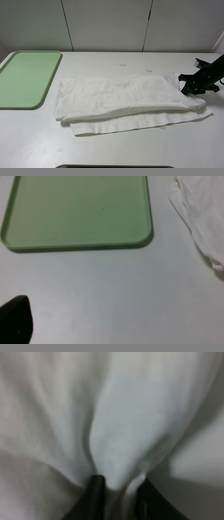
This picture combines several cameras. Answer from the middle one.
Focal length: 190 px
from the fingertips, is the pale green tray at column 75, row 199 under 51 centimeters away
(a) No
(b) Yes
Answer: (b) Yes
